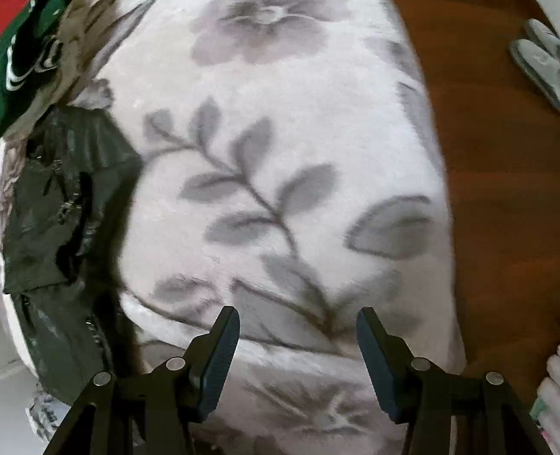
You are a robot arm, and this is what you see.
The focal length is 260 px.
1. Identify the one closer to the camera: the point at column 484, row 239 or the point at column 266, row 82.
the point at column 484, row 239
2. Identify the one closer to the camera: the point at column 221, row 97 or the point at column 341, row 239.
the point at column 341, row 239
3. i need the depth for the blanket located at column 282, row 160
Round it.
approx. 0.19 m
4. How far does the point at column 208, row 224 lie from the point of view of this shot? Round it.
approx. 0.20 m
5. What's the z-distance of the point at column 279, row 207 from the camera? Round it.
approx. 0.19 m
6. Judging from the image, how far is the blanket located at column 282, row 160 from the point at column 341, row 239? Round it.
approx. 0.07 m
7. camera to the point at column 385, row 65 distance pls
Round it.
approx. 0.16 m
